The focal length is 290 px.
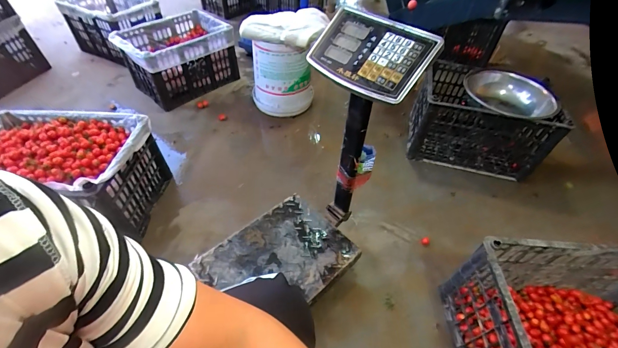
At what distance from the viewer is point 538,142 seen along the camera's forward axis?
1.086 m

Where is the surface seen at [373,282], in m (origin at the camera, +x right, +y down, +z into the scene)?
(0.198, 0.332, 0.882)

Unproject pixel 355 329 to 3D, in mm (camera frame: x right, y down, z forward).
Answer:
(127, 431, 798)

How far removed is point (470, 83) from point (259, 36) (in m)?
0.886

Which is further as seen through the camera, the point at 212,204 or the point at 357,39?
the point at 212,204

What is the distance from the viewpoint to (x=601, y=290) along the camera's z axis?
796 millimetres

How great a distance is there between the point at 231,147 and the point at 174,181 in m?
0.378

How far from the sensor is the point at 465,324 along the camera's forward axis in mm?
754

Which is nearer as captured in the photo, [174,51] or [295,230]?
[295,230]

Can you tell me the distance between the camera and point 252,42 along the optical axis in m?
1.205

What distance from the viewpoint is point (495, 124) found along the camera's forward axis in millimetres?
1082

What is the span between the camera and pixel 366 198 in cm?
111.3

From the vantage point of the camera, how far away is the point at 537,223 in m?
1.026

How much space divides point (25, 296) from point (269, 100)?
1314 millimetres

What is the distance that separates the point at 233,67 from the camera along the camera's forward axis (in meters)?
1.542

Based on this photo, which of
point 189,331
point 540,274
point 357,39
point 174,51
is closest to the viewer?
point 189,331

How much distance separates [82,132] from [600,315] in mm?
1595

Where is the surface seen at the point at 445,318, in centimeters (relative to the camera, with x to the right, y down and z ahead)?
(39.2, 41.5, 82.6)

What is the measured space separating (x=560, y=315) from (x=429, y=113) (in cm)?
71.7

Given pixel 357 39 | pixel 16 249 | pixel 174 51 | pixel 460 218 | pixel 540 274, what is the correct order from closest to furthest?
pixel 16 249
pixel 357 39
pixel 540 274
pixel 460 218
pixel 174 51

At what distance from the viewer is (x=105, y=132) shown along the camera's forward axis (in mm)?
921

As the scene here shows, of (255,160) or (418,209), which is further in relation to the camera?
(255,160)

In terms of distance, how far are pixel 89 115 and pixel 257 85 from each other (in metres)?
0.675
